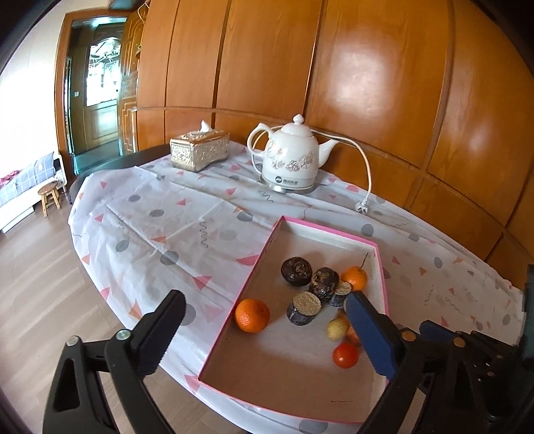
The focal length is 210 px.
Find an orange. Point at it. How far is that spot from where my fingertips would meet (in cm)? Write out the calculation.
Where the fingertips would meet: at (264, 285), depth ≈ 13.1 cm
Orange: at (252, 314), depth ≈ 19.4 cm
Ahead = object depth - fingertip depth = 19.4 - 13.1 = 6.3 cm
Right of the fingertips ≈ -1.3 cm
Down from the fingertips ≈ 4.9 cm
Straight-line distance = √(ahead² + right² + down²) = √(6.3² + (-1.3)² + 4.9²) = 8.1 cm
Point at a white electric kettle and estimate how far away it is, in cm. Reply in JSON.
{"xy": [290, 160], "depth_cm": 45.5}
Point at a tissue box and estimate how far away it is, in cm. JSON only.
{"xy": [200, 150], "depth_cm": 52.5}
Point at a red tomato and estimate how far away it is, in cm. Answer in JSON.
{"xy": [345, 355], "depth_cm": 17.3}
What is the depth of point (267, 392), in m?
0.156
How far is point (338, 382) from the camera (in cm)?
16.6
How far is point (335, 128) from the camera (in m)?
0.506
